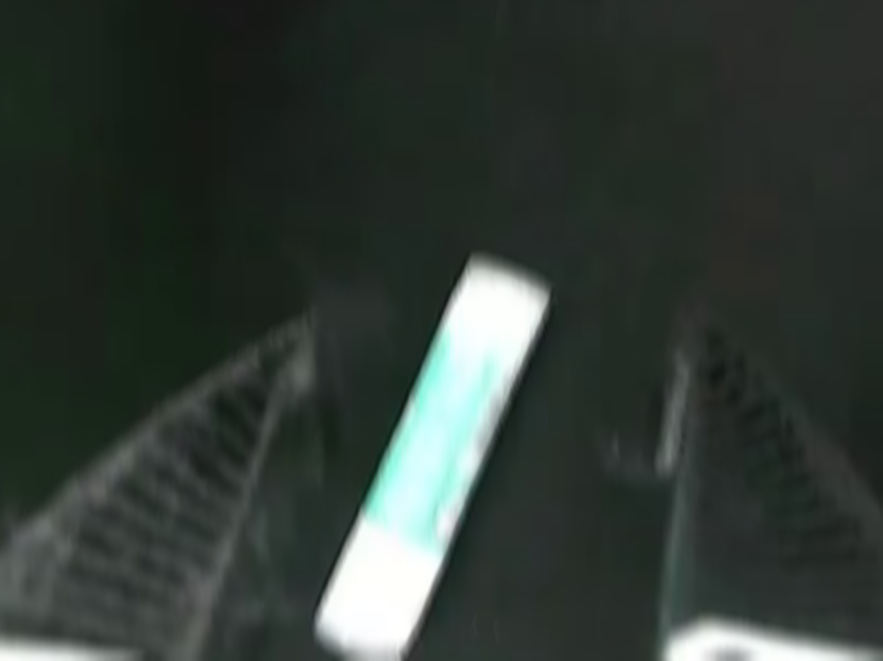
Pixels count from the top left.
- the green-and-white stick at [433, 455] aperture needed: 0.8in
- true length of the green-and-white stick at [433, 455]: 3.6in
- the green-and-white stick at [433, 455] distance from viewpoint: 8.8in
